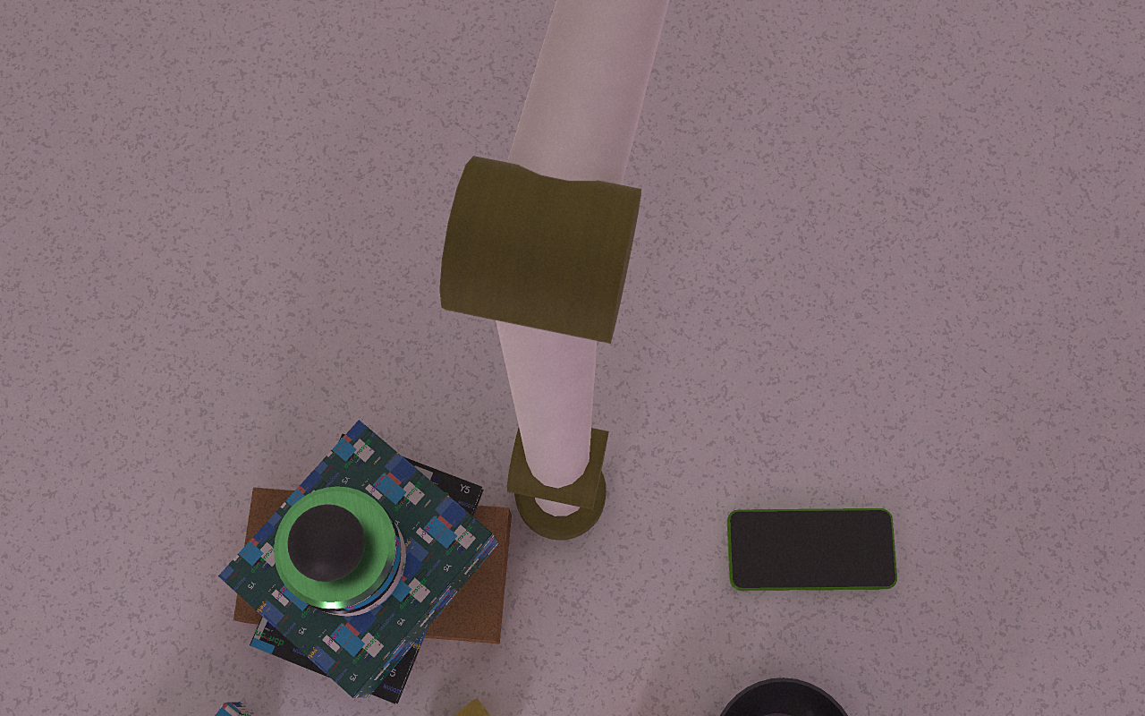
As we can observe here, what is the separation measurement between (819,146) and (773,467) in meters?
0.313

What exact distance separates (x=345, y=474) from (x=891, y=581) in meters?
0.468

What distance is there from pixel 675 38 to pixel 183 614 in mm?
697

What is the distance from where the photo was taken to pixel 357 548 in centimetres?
80.8

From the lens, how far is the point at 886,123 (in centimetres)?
115.5

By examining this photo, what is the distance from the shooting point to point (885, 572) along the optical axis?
3.401 feet

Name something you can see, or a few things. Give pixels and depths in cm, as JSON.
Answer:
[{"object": "ball", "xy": [326, 542], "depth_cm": 79.5}, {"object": "box", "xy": [420, 589], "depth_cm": 90.7}]

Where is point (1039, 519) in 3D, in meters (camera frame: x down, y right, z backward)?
(0.140, 0.406, -1.056)

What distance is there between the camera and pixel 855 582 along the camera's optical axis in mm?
1034

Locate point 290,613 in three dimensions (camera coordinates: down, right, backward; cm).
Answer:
(19.0, -21.0, -90.2)

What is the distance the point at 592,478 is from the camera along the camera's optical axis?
870mm

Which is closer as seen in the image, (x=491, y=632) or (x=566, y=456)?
(x=566, y=456)

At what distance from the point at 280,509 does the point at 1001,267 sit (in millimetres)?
676

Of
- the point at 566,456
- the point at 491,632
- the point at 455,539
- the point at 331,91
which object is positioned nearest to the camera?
the point at 566,456

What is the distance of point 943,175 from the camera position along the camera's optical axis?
1141mm

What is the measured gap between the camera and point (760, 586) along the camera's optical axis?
103.3 cm

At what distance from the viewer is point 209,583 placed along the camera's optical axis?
104.2 centimetres

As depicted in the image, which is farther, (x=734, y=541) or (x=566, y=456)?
(x=734, y=541)
